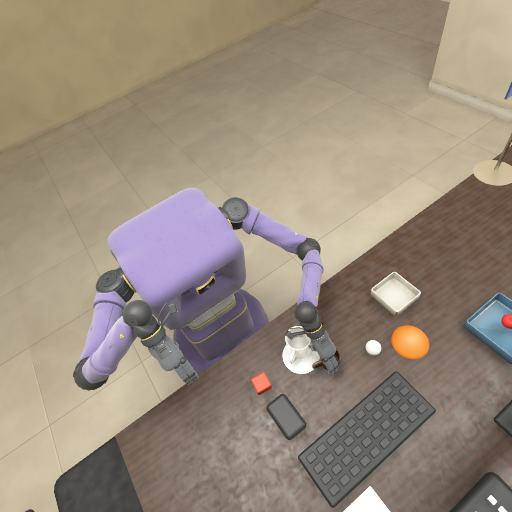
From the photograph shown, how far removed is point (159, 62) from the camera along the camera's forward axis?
432.8 cm

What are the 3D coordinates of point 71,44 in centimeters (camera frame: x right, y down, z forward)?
(-197.3, -226.2, 371.3)

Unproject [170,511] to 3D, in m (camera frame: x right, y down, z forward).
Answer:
(-0.257, 0.767, 1.043)

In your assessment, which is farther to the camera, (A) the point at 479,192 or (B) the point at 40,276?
(B) the point at 40,276

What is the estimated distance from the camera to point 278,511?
1.001 metres

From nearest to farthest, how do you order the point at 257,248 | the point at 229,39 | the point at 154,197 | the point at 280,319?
the point at 280,319, the point at 257,248, the point at 154,197, the point at 229,39

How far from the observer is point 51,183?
344.9 centimetres

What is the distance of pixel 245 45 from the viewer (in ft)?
15.182

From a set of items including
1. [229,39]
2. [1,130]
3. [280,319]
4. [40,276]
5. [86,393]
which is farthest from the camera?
[229,39]

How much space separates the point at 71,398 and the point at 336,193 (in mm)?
2300

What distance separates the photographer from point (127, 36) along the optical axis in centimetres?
396.3

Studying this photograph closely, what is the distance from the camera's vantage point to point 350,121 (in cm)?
326.9

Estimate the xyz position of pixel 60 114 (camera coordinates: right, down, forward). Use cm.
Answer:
(-228.2, -165.1, 405.3)

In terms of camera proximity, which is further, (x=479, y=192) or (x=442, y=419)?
(x=479, y=192)

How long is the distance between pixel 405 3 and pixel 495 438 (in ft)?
17.848

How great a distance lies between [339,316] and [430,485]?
22.42 inches

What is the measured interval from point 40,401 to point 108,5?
3894 millimetres

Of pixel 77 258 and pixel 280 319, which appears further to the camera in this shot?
pixel 77 258

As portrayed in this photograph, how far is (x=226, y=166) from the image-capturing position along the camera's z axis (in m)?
3.166

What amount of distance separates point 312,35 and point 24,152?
12.383 feet

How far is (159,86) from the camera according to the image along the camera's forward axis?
4.321 meters

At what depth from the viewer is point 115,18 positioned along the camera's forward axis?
12.455ft

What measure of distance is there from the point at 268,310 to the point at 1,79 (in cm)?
369.5
